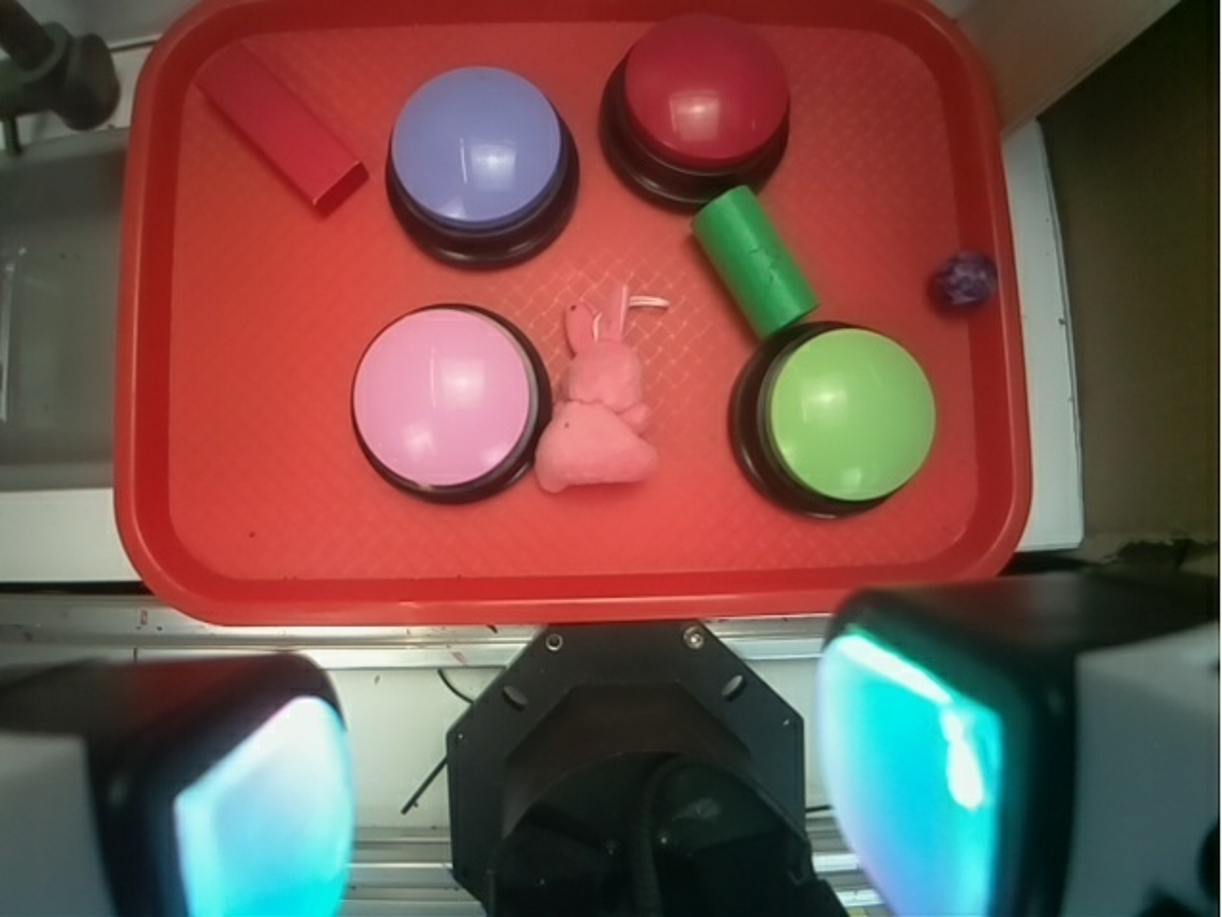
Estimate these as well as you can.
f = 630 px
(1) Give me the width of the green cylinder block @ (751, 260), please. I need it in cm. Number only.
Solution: 3
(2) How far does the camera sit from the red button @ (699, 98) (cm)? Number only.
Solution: 25
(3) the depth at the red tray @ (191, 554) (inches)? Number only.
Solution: 11
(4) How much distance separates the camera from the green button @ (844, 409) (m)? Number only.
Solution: 0.25
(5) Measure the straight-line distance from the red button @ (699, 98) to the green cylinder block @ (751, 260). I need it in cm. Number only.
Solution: 7
